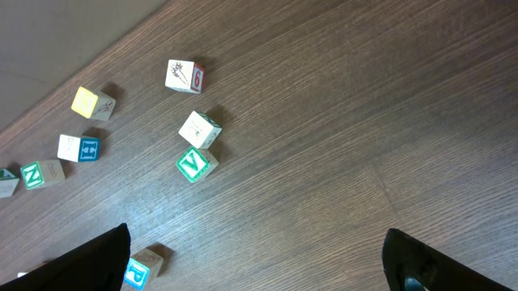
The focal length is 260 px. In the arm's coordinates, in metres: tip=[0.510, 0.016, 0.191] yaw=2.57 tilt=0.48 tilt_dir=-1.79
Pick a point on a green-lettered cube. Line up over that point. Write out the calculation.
Green-lettered cube: at (197, 162)
Spot straight below the gripper: (289, 180)
Gap right in the picture ≈ -0.096 m
Gap up in the picture ≈ 0.019 m
Picture right, in the arm's axes = (cos(yaw), sin(yaw)) = (cos(2.57), sin(2.57)) = (-0.841, 0.541)
Picture up, in the arm's axes = (-sin(yaw), cos(yaw)) = (-0.541, -0.841)
Move = gap right · picture right + gap up · picture up = -0.096 · (-0.841, 0.541) + 0.019 · (-0.541, -0.841) = (0.070, -0.068) m
Goal = tip + move = (0.510, 0.016) + (0.070, -0.068) = (0.580, -0.052) m
Distance to move = √(0.070² + (-0.068)²) = 0.098 m
Already lined up (within 0.02 m)? 0.098 ≥ 0.02, so no
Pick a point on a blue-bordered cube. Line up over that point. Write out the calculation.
Blue-bordered cube: at (78, 149)
Spot straight below the gripper: (289, 180)
Gap right in the picture ≈ -0.247 m
Gap up in the picture ≈ 0.033 m
Picture right, in the arm's axes = (cos(yaw), sin(yaw)) = (cos(2.57), sin(2.57)) = (-0.841, 0.541)
Picture up, in the arm's axes = (-sin(yaw), cos(yaw)) = (-0.541, -0.841)
Move = gap right · picture right + gap up · picture up = -0.247 · (-0.841, 0.541) + 0.033 · (-0.541, -0.841) = (0.190, -0.161) m
Goal = tip + move = (0.510, 0.016) + (0.190, -0.161) = (0.700, -0.145) m
Distance to move = √(0.190² + (-0.161)²) = 0.249 m
Already lined up (within 0.02 m)? 0.249 ≥ 0.02, so no
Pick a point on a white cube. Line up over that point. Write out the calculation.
White cube: at (186, 72)
Spot straight below the gripper: (289, 180)
Gap right in the picture ≈ -0.108 m
Gap up in the picture ≈ 0.116 m
Picture right, in the arm's axes = (cos(yaw), sin(yaw)) = (cos(2.57), sin(2.57)) = (-0.841, 0.541)
Picture up, in the arm's axes = (-sin(yaw), cos(yaw)) = (-0.541, -0.841)
Move = gap right · picture right + gap up · picture up = -0.108 · (-0.841, 0.541) + 0.116 · (-0.541, -0.841) = (0.028, -0.156) m
Goal = tip + move = (0.510, 0.016) + (0.028, -0.156) = (0.538, -0.140) m
Distance to move = √(0.028² + (-0.156)²) = 0.158 m
Already lined up (within 0.02 m)? 0.158 ≥ 0.02, so no
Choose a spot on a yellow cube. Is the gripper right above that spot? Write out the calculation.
Yellow cube: at (94, 104)
Spot straight below the gripper: (289, 180)
Gap right in the picture ≈ -0.225 m
Gap up in the picture ≈ 0.086 m
Picture right, in the arm's axes = (cos(yaw), sin(yaw)) = (cos(2.57), sin(2.57)) = (-0.841, 0.541)
Picture up, in the arm's axes = (-sin(yaw), cos(yaw)) = (-0.541, -0.841)
Move = gap right · picture right + gap up · picture up = -0.225 · (-0.841, 0.541) + 0.086 · (-0.541, -0.841) = (0.143, -0.194) m
Goal = tip + move = (0.510, 0.016) + (0.143, -0.194) = (0.653, -0.178) m
Distance to move = √(0.143² + (-0.194)²) = 0.241 m
Lined up (within 0.02 m)? 0.241 ≥ 0.02, so no
